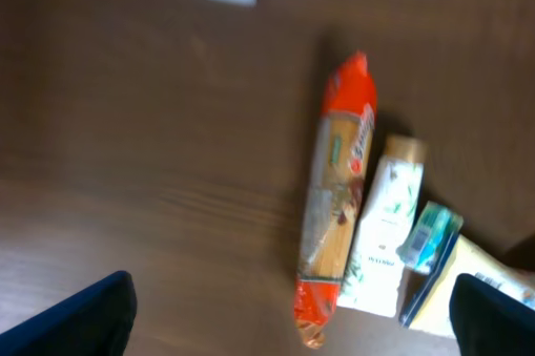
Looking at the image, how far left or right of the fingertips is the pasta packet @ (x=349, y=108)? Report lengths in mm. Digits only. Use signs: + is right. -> +60
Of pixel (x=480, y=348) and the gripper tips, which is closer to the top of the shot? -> The gripper tips
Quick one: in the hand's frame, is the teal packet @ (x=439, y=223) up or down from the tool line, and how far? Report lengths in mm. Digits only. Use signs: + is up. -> -140
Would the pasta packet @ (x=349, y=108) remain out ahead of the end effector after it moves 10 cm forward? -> Yes
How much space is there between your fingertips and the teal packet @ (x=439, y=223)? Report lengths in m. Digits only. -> 0.322
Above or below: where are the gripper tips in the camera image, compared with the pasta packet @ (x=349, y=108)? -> Below
